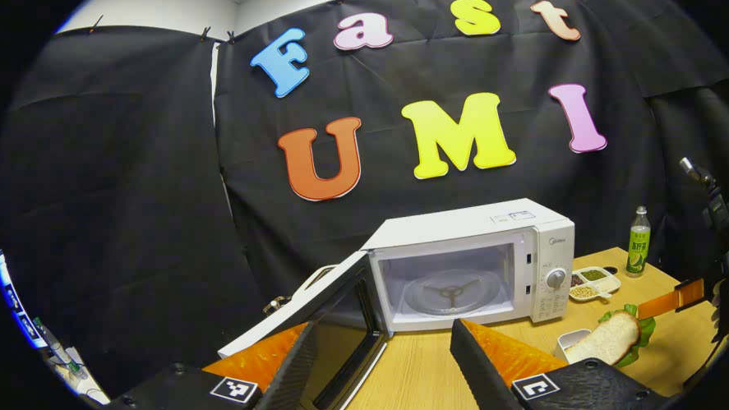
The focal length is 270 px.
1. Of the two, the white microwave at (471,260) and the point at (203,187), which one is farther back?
The point at (203,187).
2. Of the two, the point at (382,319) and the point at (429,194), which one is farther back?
The point at (429,194).
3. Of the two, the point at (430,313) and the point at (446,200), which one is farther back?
The point at (446,200).
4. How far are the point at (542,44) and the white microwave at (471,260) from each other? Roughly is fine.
100 cm.
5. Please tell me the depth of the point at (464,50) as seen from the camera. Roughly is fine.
78 cm.
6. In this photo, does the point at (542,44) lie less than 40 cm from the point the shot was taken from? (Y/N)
N.
